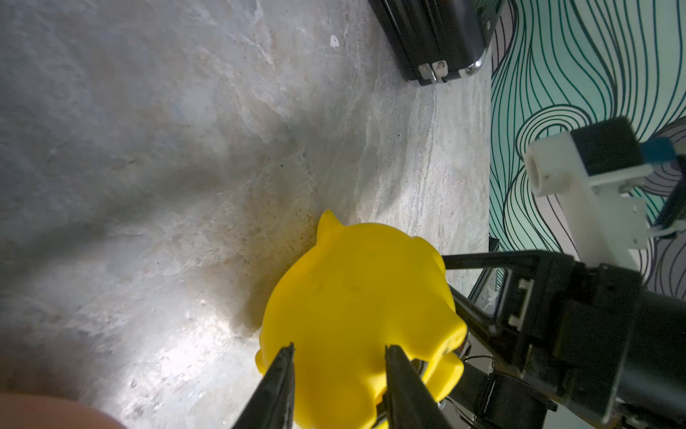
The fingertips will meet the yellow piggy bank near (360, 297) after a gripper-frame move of 1.1 cm to the right, 0.6 cm up and 2.3 cm forward.
